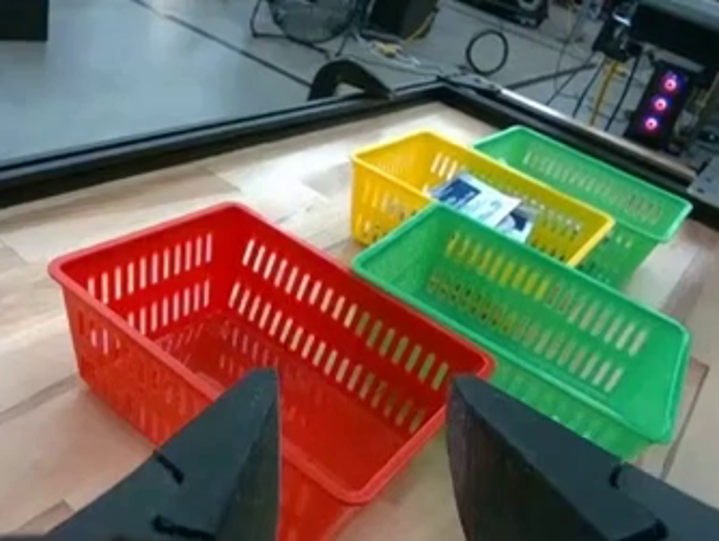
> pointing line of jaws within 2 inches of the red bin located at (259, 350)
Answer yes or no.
no
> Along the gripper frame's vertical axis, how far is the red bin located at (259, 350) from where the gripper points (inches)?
Down 4.1 inches.
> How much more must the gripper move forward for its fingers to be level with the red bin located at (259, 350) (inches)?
Roughly 9.2 inches.
